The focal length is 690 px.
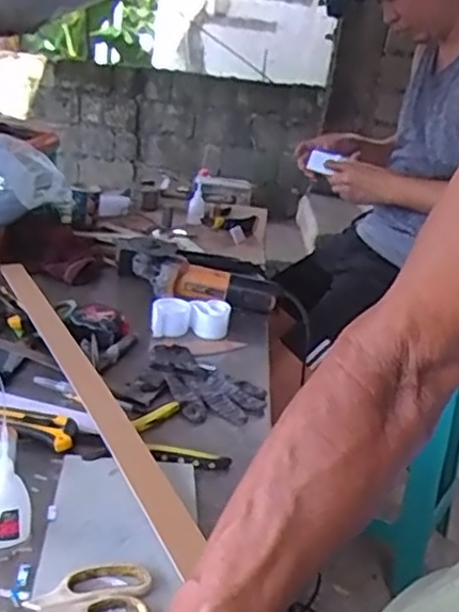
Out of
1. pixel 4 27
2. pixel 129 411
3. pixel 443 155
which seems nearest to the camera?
pixel 129 411

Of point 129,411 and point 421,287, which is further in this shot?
point 129,411

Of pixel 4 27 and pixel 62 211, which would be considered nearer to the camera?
pixel 62 211

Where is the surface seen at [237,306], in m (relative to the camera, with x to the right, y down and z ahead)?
(0.013, 0.002, 1.187)

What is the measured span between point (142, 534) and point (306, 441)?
1.016ft

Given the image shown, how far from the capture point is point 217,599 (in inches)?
13.45

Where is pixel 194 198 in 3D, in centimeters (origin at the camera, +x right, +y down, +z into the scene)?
(-8.9, -27.2, 178.1)

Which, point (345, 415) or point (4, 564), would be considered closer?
point (345, 415)

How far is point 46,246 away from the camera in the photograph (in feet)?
4.36

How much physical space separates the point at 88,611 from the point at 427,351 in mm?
333

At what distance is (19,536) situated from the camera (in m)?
0.59

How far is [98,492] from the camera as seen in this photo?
0.67 meters

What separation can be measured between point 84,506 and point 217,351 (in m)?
0.44

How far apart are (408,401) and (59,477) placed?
41.6 cm

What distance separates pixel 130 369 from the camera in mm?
957

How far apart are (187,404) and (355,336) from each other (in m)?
0.50

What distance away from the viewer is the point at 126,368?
952 mm

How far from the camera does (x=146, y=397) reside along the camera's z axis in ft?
2.84

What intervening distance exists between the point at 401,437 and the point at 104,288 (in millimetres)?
952

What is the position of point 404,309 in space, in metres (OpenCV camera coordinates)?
(0.091, 0.002, 0.365)

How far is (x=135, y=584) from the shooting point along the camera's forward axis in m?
0.55

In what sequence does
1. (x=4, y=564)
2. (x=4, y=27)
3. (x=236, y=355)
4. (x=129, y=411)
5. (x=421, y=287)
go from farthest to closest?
(x=4, y=27), (x=236, y=355), (x=129, y=411), (x=4, y=564), (x=421, y=287)

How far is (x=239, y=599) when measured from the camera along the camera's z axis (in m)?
0.34
